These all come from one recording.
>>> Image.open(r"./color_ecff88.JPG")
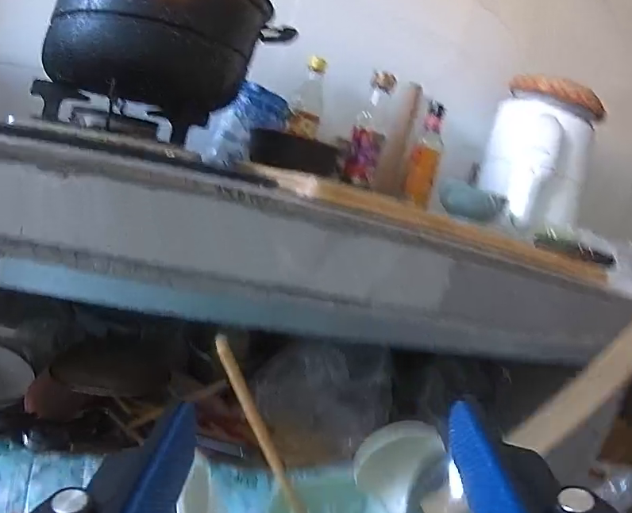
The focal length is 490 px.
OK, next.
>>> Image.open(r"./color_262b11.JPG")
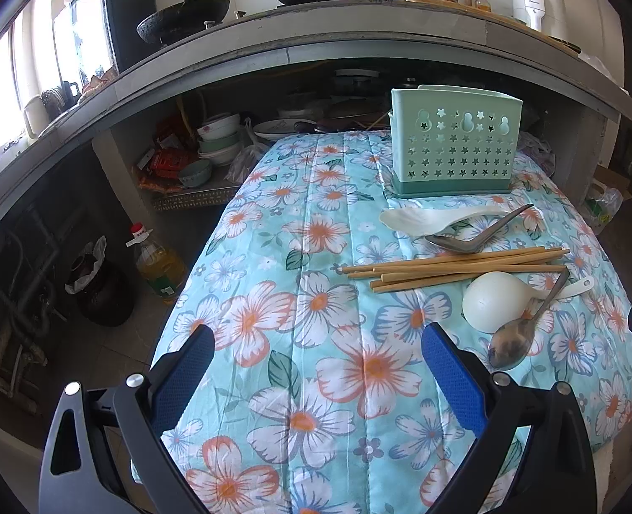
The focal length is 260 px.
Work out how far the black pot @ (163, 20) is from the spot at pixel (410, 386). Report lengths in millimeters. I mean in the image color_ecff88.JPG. 679 mm
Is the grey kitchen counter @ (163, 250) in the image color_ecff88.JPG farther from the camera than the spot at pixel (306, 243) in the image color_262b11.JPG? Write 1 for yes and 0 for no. 1
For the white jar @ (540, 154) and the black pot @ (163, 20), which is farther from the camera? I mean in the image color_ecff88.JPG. The white jar
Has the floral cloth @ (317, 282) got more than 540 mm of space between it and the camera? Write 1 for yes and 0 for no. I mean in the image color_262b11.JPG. 0
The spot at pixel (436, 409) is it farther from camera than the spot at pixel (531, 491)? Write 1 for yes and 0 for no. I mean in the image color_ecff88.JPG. 1
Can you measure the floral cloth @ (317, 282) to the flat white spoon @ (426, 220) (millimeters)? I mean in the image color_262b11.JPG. 147 mm
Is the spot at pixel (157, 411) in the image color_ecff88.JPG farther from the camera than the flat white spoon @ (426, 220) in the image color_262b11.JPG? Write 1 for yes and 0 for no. 1
